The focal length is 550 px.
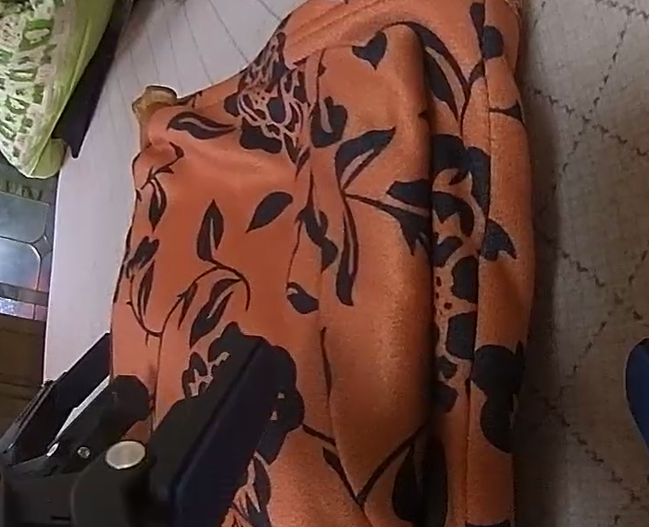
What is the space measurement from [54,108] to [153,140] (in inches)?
18.42

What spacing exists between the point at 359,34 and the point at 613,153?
8.4cm

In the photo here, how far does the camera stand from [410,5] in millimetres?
145

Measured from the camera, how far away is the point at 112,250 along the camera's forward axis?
0.51 m

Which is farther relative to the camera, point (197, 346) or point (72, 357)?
point (72, 357)

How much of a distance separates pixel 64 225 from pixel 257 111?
69.1 centimetres

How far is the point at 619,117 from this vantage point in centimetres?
12.4

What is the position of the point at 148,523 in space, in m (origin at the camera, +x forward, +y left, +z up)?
(0.073, 0.027, -0.038)

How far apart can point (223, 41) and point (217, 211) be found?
0.20 m

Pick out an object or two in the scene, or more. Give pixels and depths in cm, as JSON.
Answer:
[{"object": "garment", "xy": [345, 259], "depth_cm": 13.9}]

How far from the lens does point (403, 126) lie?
13.4 centimetres

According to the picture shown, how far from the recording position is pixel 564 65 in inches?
5.53

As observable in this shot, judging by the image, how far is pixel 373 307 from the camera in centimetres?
12.5

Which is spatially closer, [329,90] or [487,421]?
[487,421]

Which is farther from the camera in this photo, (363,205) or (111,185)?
(111,185)

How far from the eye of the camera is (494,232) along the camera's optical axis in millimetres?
123

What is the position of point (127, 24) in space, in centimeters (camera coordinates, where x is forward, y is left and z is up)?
(62.8, 26.0, 28.5)

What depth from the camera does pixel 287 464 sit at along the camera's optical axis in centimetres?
13.1
